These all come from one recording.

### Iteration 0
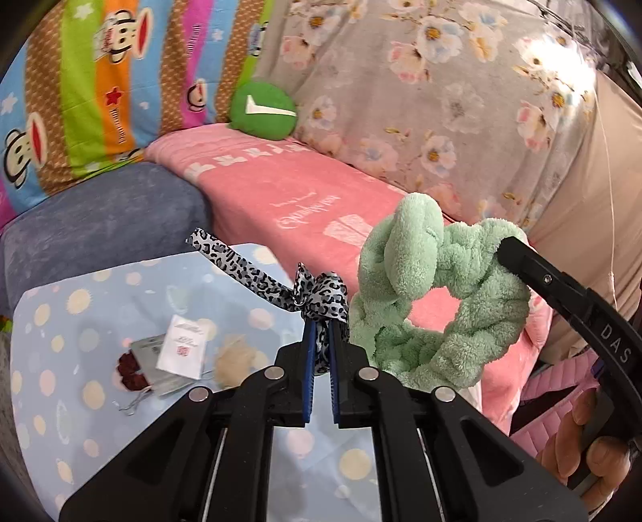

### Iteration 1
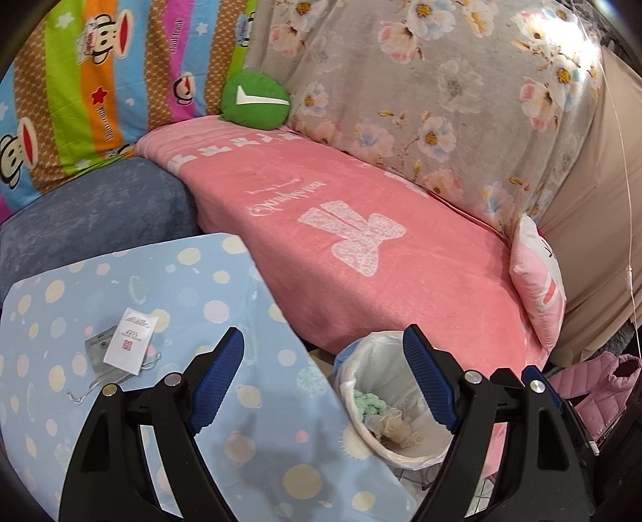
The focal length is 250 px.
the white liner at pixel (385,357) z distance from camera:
456 mm
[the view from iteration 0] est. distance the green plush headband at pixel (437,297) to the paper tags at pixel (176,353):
585 mm
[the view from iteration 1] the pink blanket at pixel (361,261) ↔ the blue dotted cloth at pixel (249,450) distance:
413 mm
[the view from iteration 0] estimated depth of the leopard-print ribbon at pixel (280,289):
143 mm
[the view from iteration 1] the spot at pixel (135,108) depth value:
589 mm
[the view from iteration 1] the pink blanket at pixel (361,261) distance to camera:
521 mm
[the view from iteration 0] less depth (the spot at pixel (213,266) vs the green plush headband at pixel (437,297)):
the spot at pixel (213,266)
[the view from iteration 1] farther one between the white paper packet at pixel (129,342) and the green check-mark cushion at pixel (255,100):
the green check-mark cushion
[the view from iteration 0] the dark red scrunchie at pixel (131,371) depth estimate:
252 mm
